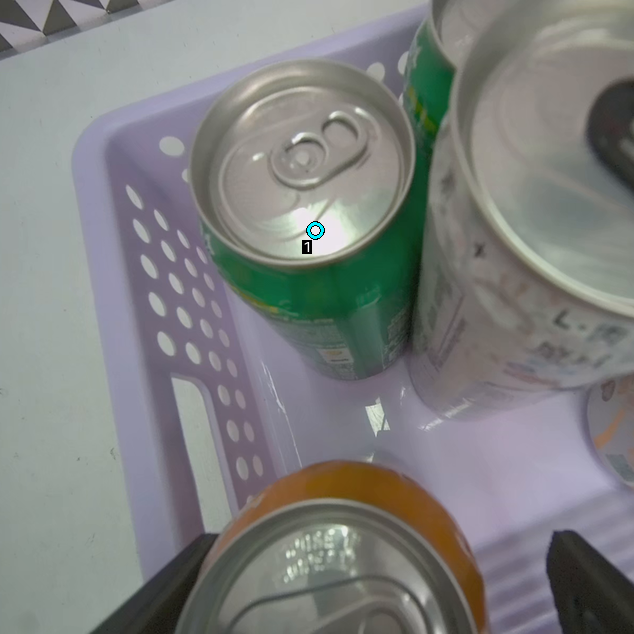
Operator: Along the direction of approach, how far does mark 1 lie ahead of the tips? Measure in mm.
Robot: 21
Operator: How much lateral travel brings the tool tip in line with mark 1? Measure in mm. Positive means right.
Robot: -13
